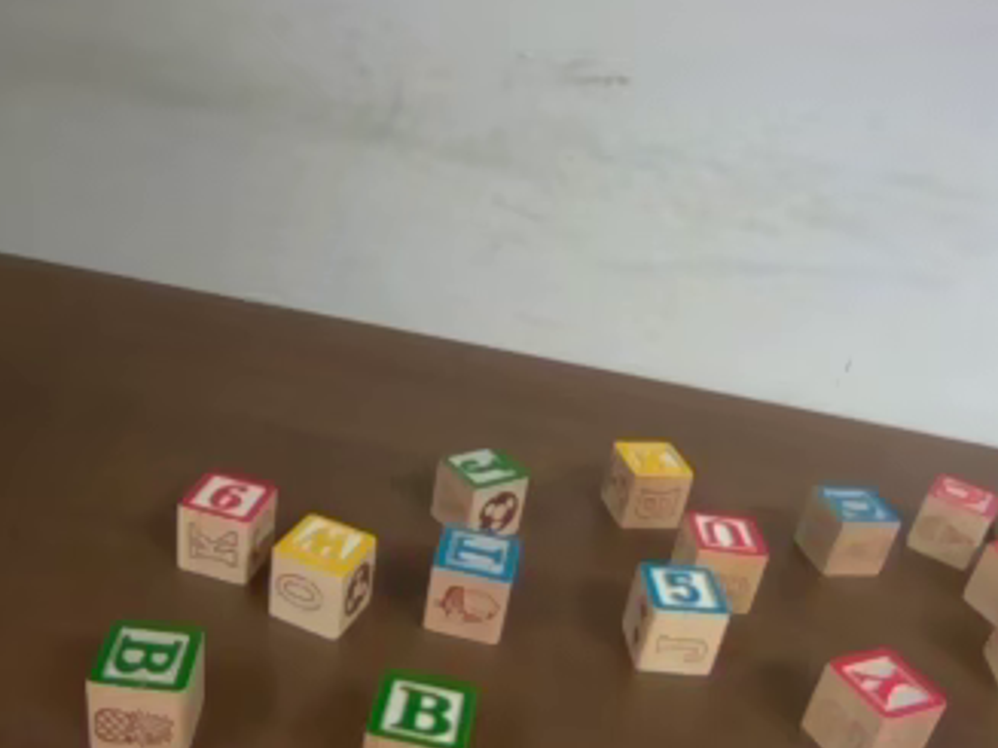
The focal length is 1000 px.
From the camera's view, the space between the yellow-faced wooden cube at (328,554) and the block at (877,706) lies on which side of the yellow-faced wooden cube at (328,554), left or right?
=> right
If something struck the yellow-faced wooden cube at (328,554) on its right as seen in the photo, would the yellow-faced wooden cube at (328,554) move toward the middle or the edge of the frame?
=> the edge
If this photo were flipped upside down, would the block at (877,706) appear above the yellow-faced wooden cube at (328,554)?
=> yes
